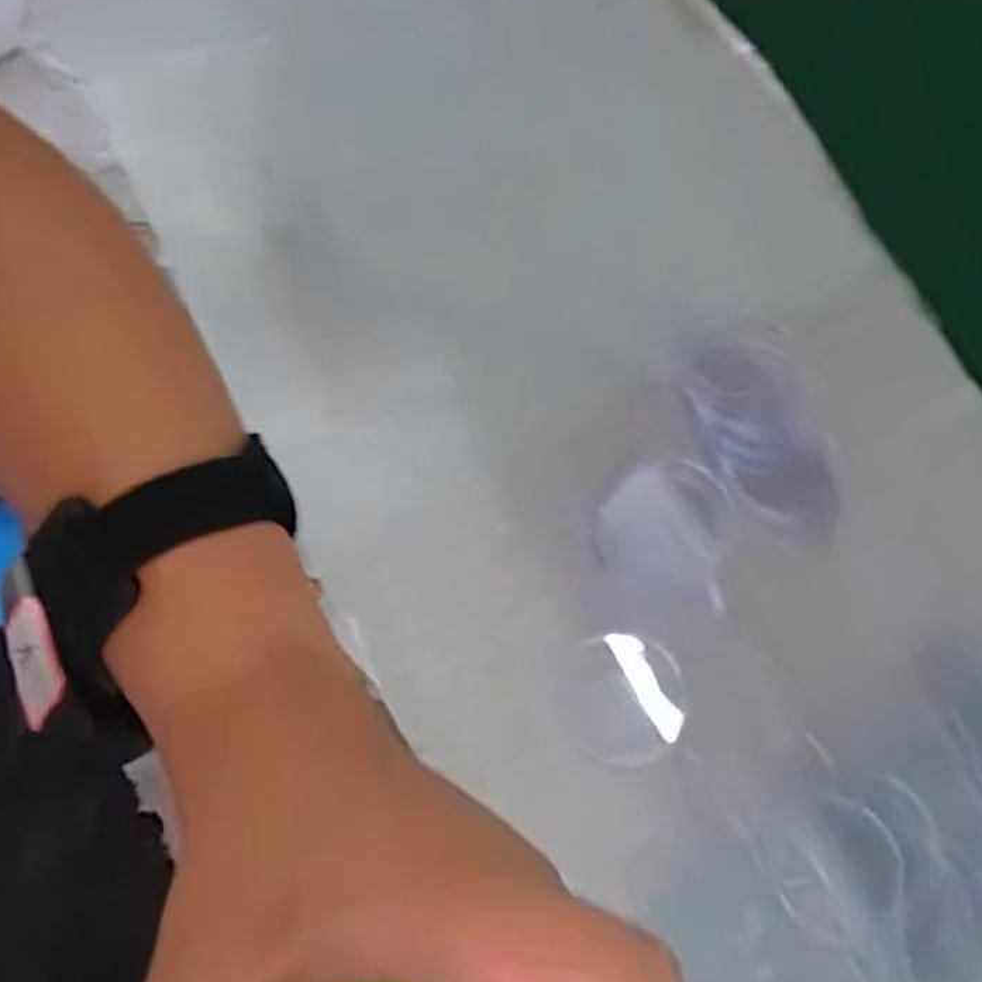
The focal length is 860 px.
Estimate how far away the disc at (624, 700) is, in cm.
30.2
